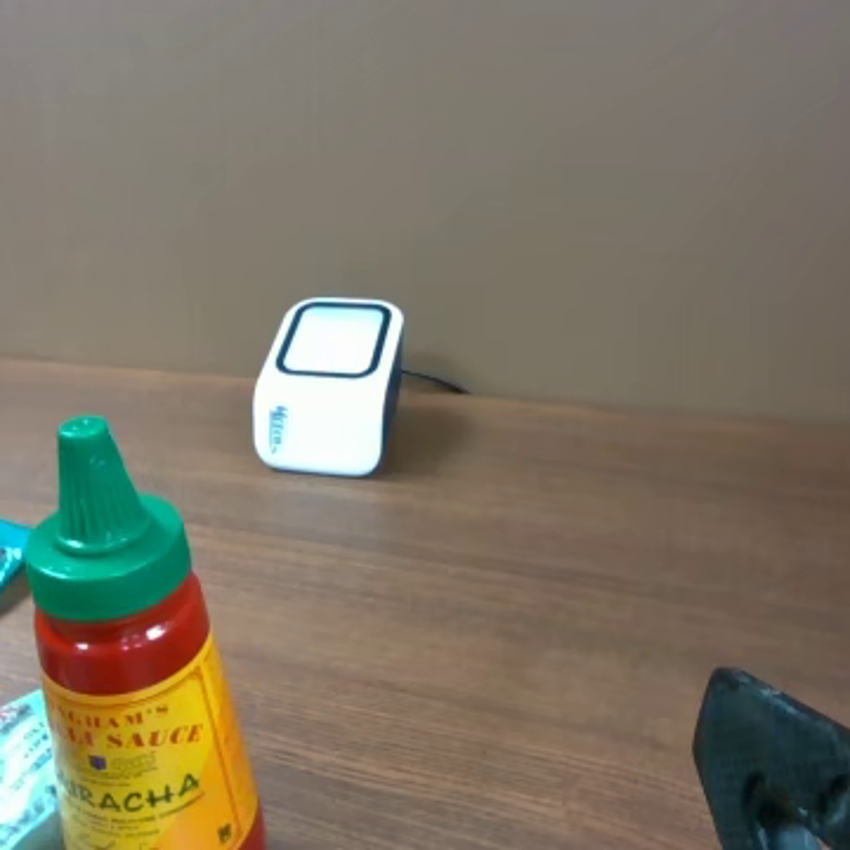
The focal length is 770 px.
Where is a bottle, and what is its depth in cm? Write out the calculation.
Pixel: (154, 766)
Edges: (37, 652), (208, 628)
Size in the image = √((208 − 37)² + (652 − 628)²) = 173 px
Physical size ≈ 4.3 cm
Depth = focal length × physical size ÷ size in the image = 770 × 4.3 ÷ 173 = 19.1 cm
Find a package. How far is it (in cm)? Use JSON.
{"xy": [1, 787], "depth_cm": 26.2}
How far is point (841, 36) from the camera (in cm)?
47.0
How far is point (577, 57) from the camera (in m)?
0.516
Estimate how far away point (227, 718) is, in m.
0.216
